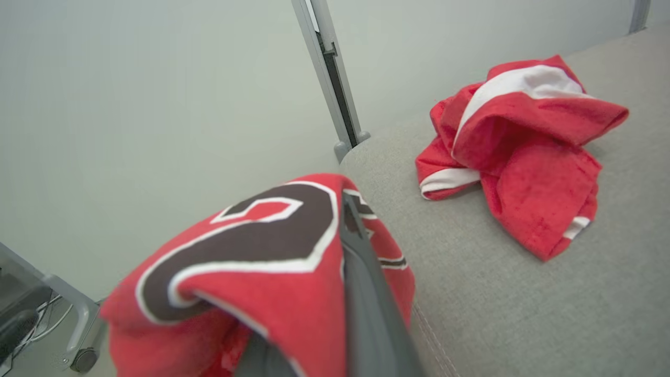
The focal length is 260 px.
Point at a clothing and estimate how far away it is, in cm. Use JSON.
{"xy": [536, 189], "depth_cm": 21.5}
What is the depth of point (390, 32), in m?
0.65
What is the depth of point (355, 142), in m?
0.79
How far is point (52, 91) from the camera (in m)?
0.52
